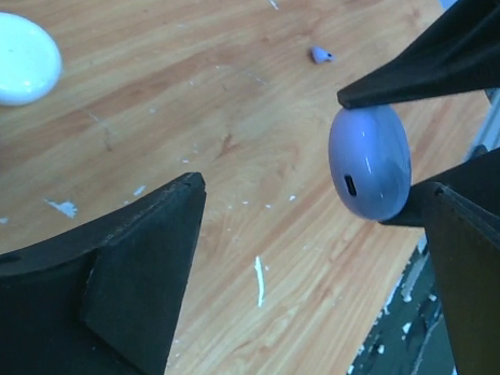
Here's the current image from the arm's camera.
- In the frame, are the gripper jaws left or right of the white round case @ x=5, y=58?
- right
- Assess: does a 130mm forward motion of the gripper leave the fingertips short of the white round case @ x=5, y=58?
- no
